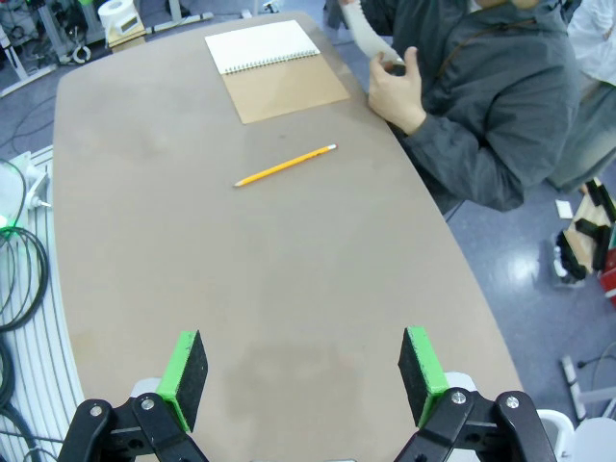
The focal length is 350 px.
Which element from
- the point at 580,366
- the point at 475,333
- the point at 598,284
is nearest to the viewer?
the point at 475,333

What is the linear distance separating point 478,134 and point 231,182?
42.2 centimetres

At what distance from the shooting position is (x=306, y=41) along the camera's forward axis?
66.3 cm

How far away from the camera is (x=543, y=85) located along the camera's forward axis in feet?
1.337

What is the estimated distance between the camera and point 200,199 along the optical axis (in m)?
0.499

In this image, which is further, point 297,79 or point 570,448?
point 297,79

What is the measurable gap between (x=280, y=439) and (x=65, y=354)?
427mm

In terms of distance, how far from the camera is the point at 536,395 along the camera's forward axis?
51.13 inches

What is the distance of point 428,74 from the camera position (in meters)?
0.577

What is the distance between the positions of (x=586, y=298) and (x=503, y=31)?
5.963ft

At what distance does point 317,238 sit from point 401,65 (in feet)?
1.189

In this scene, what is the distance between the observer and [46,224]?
0.588 metres

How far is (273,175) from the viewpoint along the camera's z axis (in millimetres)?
527

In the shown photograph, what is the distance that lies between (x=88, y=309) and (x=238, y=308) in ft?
0.721

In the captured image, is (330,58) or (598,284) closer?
(330,58)

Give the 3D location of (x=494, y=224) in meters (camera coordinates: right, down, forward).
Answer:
(0.941, -0.073, 1.609)

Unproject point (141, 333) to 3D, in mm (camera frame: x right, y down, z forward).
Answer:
(-221, 125, 416)

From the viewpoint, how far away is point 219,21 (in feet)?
6.391

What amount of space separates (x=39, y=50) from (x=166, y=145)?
6.999 feet

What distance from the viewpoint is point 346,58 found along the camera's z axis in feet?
6.273

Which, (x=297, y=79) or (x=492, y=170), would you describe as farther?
(x=297, y=79)

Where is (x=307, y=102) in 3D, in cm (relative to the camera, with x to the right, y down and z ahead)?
(-0.3, -24.4, 59.3)

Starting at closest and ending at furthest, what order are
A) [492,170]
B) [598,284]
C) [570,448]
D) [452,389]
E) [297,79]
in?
[452,389] → [570,448] → [492,170] → [297,79] → [598,284]
